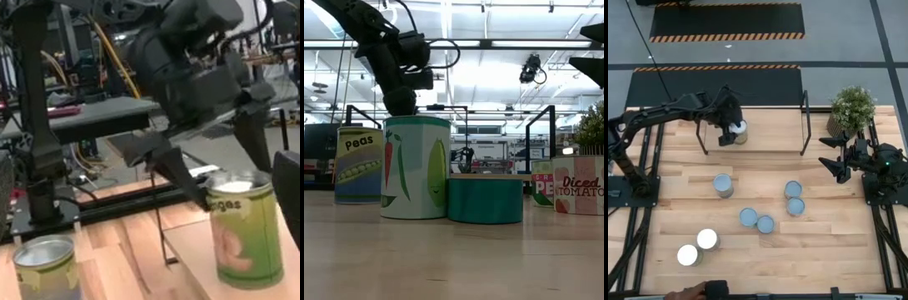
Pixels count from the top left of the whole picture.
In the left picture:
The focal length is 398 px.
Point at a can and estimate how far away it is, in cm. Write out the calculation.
Position in the image: (244, 229)
Edge pixels: (237, 173), (253, 287)
Apparent size = √((253 - 237)² + (287 - 173)²) = 115 px
Actual size ≈ 11.1 cm
Distance from the camera = focal length · actual size / apparent size = 398 · 11.1 / 115 = 38.4 cm
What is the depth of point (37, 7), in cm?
65.0
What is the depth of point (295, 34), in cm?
431.7
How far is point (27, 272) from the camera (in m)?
0.40
